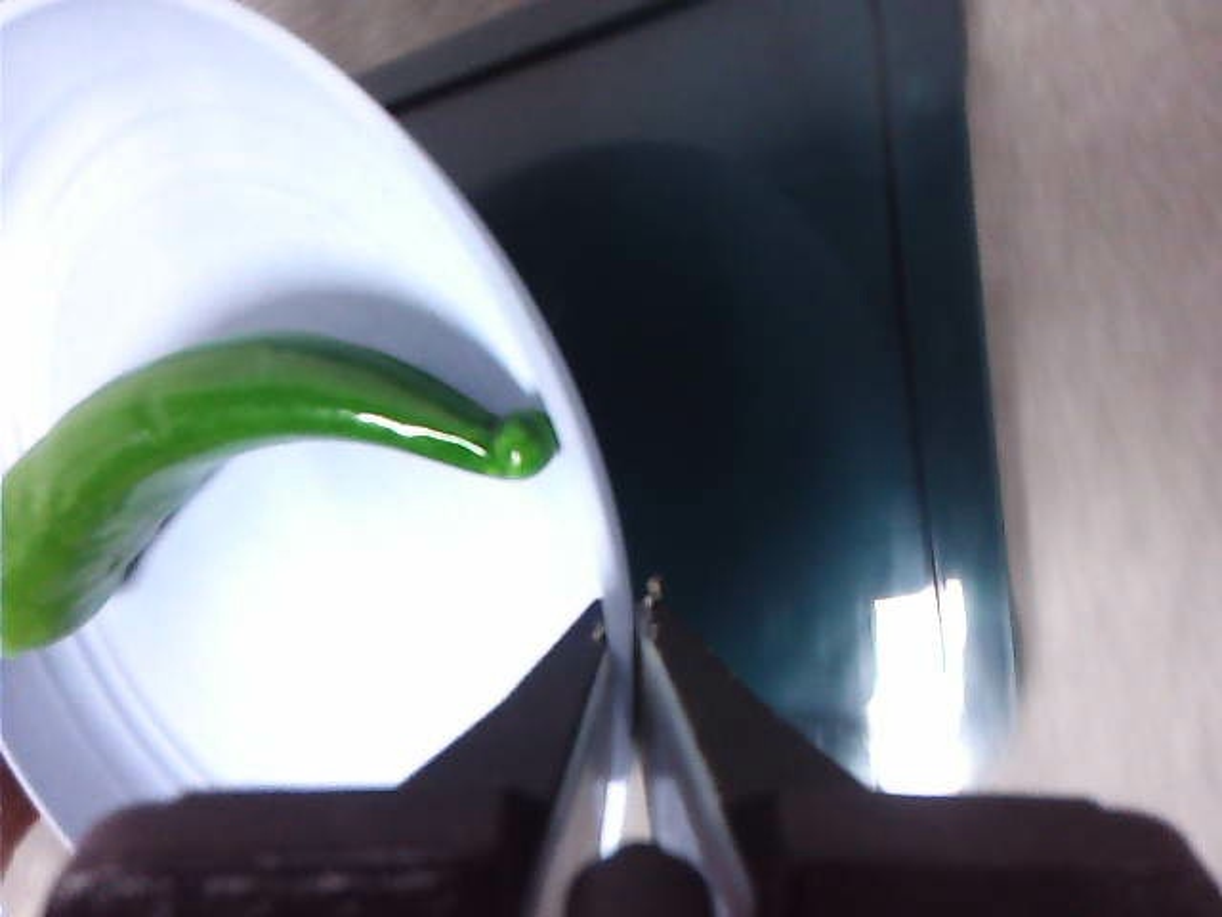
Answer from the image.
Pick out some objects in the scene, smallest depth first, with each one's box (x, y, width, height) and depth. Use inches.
green chili pepper: [0, 334, 558, 321], 6.8 in
dark green tray: [367, 0, 647, 781], 6.9 in

